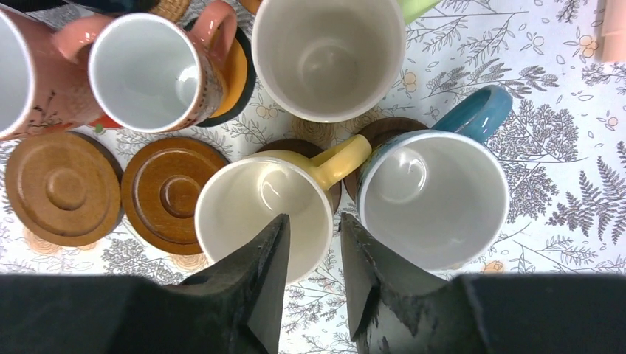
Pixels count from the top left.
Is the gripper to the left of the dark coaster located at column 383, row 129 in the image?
Yes.

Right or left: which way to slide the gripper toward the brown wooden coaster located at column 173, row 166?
Left.

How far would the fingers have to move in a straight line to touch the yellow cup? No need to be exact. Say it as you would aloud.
Fourteen centimetres.

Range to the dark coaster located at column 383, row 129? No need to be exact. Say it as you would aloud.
Twenty-seven centimetres.

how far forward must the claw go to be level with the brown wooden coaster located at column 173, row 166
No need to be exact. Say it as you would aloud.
Eleven centimetres.

